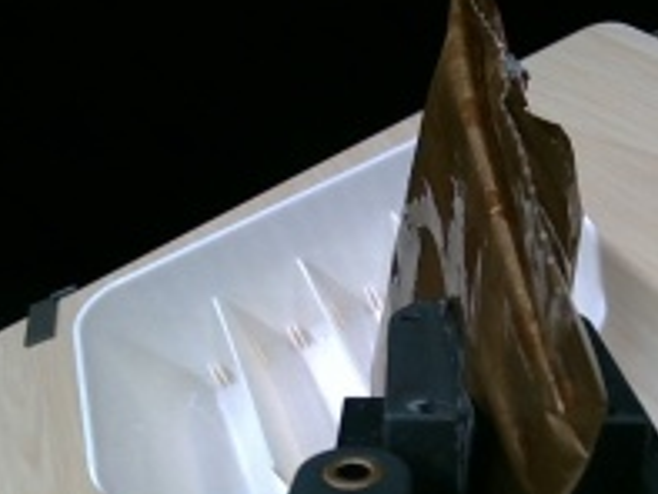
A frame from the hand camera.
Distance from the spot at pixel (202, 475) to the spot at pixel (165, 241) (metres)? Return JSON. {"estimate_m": 0.859}
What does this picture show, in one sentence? It shows a dark gripper holding a shiny brown wrapper or packet over a white divided tray on a pale wooden-looking table.
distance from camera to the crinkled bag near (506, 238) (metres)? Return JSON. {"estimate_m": 0.076}
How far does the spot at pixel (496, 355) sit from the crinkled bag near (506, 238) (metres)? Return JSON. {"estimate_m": 0.013}
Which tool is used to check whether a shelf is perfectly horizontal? A spirit level
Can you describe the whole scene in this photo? A dark gripper holds a shiny brown, crinkled packet upright in front of the camera. Behind it, a white plastic tray with raised dividers sits on a light wood-look tabletop. The background beyond the table is black.
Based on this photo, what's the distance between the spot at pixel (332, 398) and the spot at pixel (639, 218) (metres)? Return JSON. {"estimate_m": 0.214}
